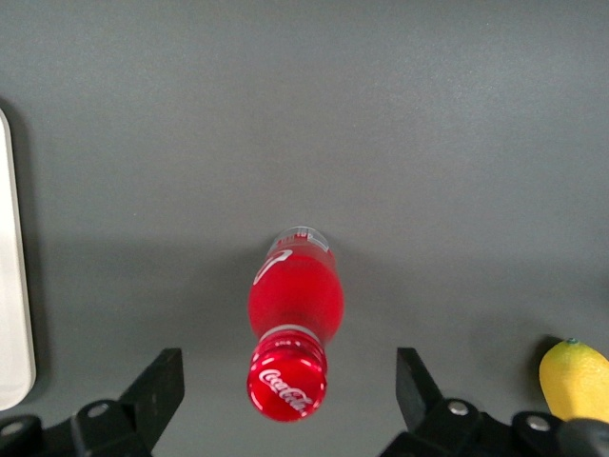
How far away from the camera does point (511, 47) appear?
0.281 m

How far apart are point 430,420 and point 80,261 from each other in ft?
1.005

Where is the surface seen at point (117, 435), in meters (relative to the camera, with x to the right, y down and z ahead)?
(-0.044, 0.047, 0.083)

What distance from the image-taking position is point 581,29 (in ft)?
0.919

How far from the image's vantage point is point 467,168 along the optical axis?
0.971 feet

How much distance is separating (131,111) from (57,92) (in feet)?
0.190

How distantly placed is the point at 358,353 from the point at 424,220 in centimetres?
12.9

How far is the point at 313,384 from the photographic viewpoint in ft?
0.409

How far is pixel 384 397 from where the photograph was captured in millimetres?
328

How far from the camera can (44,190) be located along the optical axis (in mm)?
292

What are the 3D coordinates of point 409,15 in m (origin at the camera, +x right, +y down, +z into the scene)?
(0.076, -0.162, 0.276)

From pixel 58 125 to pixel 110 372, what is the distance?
21.2 cm

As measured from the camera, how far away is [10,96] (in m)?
0.280

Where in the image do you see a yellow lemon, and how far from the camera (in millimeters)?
(573, 380), 285 millimeters

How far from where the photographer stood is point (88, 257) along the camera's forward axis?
0.302m

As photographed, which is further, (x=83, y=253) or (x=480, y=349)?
(x=480, y=349)

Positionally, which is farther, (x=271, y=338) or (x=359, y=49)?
(x=359, y=49)
